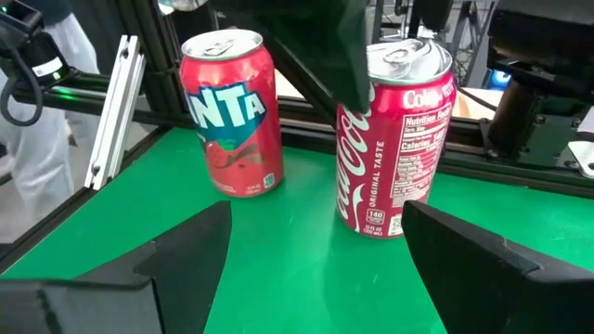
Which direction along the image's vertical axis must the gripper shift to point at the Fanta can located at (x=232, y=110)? Shift up.
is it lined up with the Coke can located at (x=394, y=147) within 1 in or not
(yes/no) no
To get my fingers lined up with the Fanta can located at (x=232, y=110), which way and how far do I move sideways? Just about 2.0 in left.
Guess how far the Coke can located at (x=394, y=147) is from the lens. The Coke can located at (x=394, y=147) sits about 6.4 in away.
